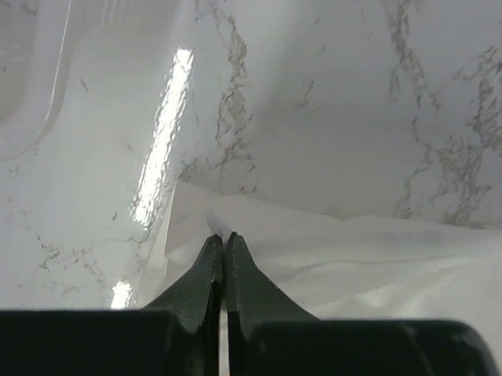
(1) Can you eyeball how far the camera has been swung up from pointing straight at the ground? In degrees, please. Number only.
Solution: 22
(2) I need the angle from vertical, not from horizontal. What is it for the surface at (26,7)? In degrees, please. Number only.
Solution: 79
